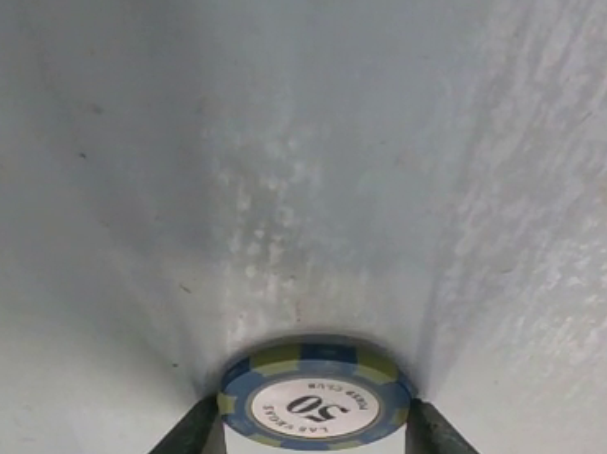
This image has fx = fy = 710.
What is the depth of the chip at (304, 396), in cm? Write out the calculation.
Real size ≈ 3.9 cm
Edge pixels: (219, 396), (412, 396)
Size in the image = 412 − 219 = 193 px
Distance from the camera = focal length × real size / size in the image = 710 × 3.9 / 193 = 14.3 cm
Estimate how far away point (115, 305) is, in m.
0.120
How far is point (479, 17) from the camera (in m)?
0.078
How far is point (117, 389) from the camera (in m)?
0.143
